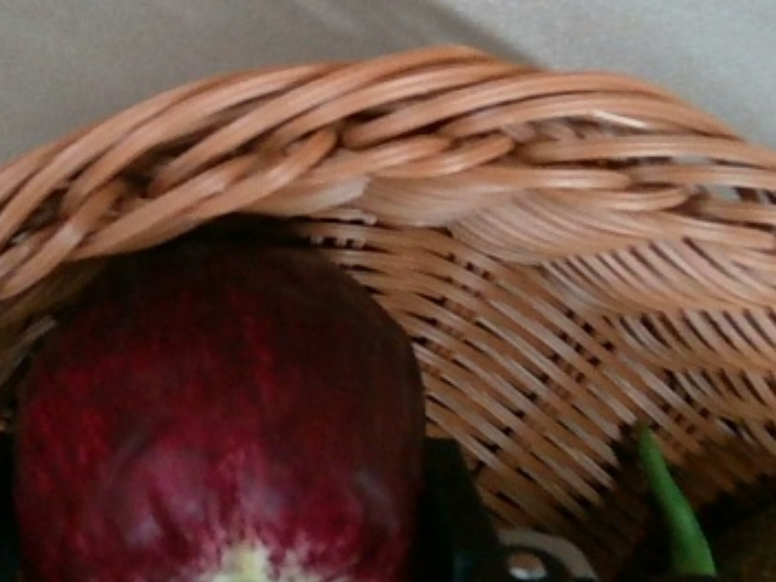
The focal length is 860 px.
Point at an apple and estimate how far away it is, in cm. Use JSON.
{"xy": [217, 490], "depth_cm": 10.9}
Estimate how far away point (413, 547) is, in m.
0.124
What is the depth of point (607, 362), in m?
0.194
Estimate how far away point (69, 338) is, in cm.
12.9
